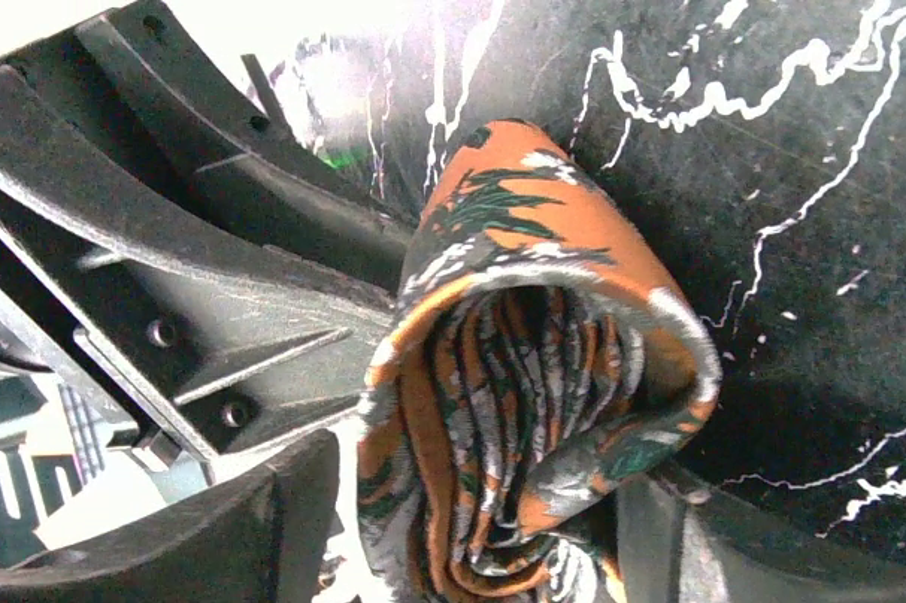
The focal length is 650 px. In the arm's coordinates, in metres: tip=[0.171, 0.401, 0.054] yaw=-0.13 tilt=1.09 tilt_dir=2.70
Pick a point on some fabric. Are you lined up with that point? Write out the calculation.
Fabric: pixel (544, 369)
Going straight down, the gripper lands at: (598, 394)
Error right in the image ≈ 0.026 m (measured in the arm's xy plane; from this camera angle, the point appears left of the landing spot)
Error up in the image ≈ 0.037 m
Image right, in the arm's axes = (cos(yaw), sin(yaw)) = (cos(-0.13), sin(-0.13)) = (0.992, -0.130)
Image up, in the arm's axes = (-sin(yaw), cos(yaw)) = (0.130, 0.992)
Move = error right × image right + error up × image up = 0.026 × (0.992, -0.130) + 0.037 × (0.130, 0.992) = (0.031, 0.033) m
New position = tip + move = (0.171, 0.401) + (0.031, 0.033) = (0.202, 0.434) m
Distance to move = √(0.031² + 0.033²) = 0.045 m
Lined up (within 0.02 m)? 0.045 ≥ 0.02, so no
